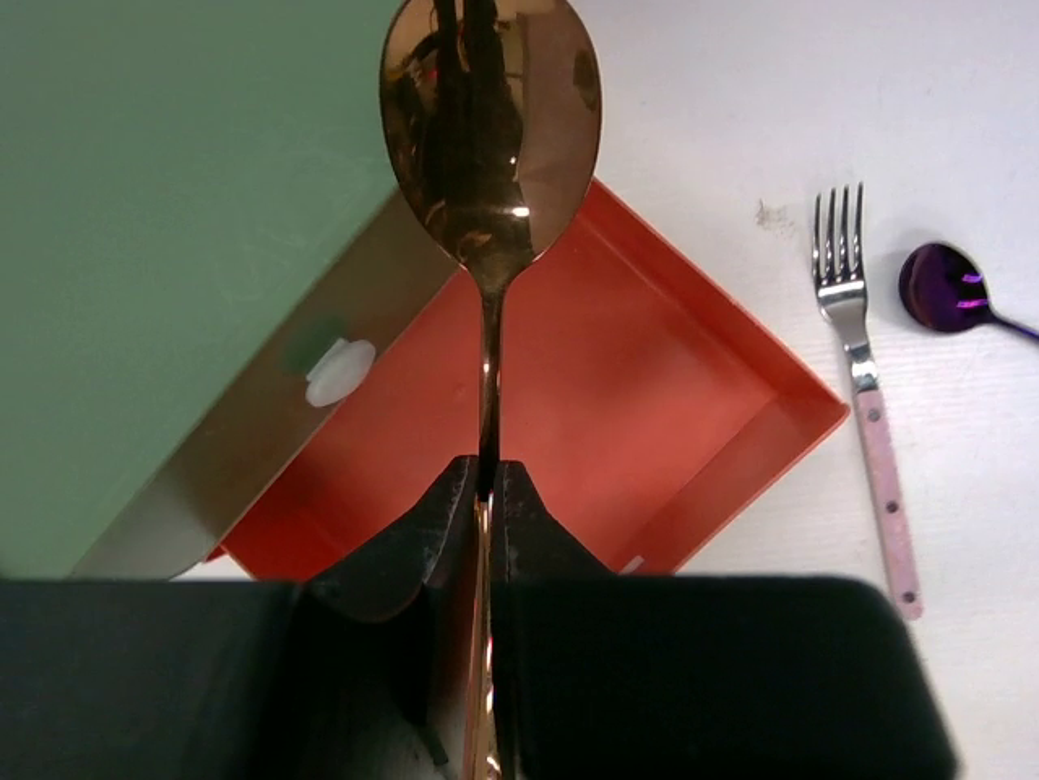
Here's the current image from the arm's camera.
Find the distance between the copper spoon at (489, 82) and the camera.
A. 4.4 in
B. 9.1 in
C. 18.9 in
A. 4.4 in

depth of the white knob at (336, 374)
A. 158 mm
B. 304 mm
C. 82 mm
A. 158 mm

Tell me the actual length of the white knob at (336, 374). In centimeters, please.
2.1 cm

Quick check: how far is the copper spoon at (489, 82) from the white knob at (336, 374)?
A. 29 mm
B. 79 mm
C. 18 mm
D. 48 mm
B. 79 mm

